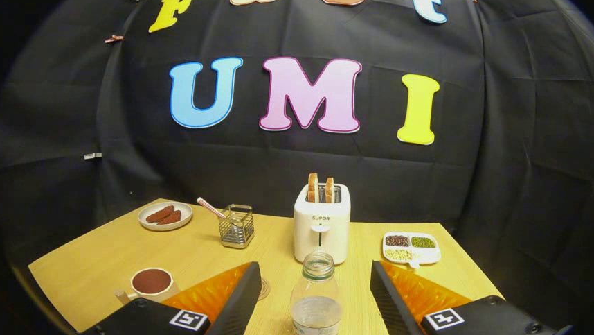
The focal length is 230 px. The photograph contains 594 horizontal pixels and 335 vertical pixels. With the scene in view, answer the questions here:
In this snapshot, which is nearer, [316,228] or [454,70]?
[316,228]

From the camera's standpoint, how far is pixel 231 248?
21.41 inches

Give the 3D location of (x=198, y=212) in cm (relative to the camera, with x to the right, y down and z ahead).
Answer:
(-37.2, 18.8, 77.9)

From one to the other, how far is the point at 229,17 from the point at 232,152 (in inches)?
27.09

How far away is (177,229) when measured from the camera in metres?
0.620

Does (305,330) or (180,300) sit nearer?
(180,300)

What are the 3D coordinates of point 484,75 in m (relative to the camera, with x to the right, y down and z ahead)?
(0.795, -0.473, 0.647)

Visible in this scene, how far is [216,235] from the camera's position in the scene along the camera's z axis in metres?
0.611

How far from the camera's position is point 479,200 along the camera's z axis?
27.51 inches

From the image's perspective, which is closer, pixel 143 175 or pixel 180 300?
pixel 180 300

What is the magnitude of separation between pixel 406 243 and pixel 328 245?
0.234 m

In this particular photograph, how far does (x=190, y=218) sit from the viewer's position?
715mm

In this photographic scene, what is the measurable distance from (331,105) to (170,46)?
83.5cm

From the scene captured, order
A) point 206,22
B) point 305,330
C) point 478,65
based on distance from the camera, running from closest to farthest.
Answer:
1. point 305,330
2. point 478,65
3. point 206,22

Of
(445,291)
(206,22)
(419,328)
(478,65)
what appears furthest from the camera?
(206,22)

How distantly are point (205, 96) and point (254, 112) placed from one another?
0.228 metres

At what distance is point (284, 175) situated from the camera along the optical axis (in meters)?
0.833

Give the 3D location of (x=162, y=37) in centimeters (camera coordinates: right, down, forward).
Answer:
(-69.7, -74.0, 80.0)

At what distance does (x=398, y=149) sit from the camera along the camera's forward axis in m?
0.760

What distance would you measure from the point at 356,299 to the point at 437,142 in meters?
0.693

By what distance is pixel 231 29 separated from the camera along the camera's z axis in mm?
757

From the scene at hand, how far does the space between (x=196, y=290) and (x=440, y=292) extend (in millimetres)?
129

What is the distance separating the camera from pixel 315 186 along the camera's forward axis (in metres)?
0.547
